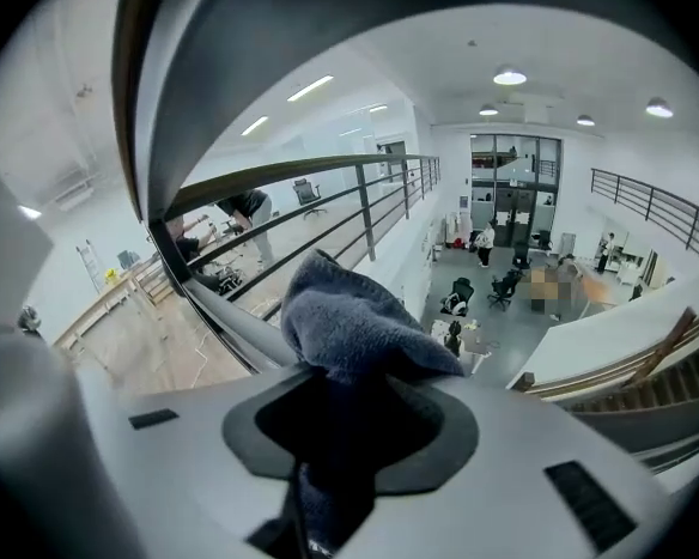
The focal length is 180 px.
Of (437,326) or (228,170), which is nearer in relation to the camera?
(437,326)

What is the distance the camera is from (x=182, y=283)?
39.2cm

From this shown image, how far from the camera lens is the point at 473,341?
9.544 feet

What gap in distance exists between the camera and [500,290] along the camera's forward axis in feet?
13.160

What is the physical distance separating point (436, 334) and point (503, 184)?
715.4cm

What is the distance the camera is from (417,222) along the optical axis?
2542 mm

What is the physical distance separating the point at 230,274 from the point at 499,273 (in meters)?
7.576

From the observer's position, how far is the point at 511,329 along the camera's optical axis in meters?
3.585

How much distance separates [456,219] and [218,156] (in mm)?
9752

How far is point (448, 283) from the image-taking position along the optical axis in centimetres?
566.2

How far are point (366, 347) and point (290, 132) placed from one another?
726.1cm

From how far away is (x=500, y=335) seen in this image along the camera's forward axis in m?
3.553

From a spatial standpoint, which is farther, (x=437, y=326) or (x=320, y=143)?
(x=320, y=143)

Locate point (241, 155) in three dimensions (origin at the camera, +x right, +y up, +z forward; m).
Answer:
(-4.116, 4.702, 5.427)

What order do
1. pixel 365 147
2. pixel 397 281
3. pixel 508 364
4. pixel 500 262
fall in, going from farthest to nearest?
1. pixel 500 262
2. pixel 365 147
3. pixel 508 364
4. pixel 397 281

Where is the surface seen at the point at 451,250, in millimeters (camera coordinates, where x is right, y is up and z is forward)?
(4597, 1272, 7469)

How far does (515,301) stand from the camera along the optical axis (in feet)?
13.890

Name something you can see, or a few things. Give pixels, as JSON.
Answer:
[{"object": "blue-grey cloth", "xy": [356, 319]}]
